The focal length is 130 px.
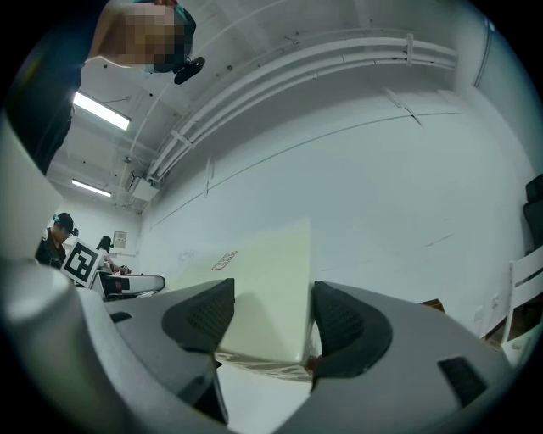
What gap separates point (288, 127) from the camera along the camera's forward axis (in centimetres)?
123.9

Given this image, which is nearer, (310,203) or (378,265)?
(378,265)

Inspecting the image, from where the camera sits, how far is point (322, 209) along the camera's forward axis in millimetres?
876

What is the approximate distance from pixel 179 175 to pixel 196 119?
164.1 centimetres

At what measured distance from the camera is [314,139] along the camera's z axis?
3.436ft

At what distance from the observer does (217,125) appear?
4.298 ft

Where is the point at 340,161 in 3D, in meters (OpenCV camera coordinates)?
(0.534, -0.431, 0.889)

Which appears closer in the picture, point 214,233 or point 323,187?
point 323,187

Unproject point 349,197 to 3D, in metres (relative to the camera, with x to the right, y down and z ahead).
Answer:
(0.537, -0.128, 0.804)

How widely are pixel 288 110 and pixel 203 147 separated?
1719 millimetres

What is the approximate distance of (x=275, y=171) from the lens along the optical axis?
1.154 metres

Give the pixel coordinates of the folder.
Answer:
(266, 309)

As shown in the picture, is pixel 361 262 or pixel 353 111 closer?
pixel 361 262

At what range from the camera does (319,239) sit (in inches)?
32.99

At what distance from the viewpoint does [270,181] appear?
1153mm

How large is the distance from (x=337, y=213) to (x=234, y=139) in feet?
5.583

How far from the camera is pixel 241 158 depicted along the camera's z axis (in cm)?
145.1

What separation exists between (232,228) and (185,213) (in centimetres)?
112.8
